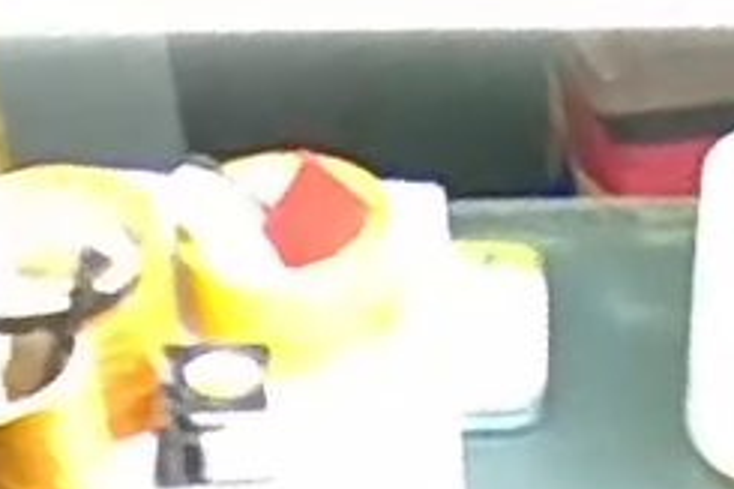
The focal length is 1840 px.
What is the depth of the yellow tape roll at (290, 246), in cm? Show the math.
Endpoints: (177, 261), (402, 261)
Actual span ≈ 10.1 cm
Span in the image = 402 - 177 = 225 px
Depth = focal length × actual span / span in the image = 1840 × 10.1 / 225 = 82.6 cm
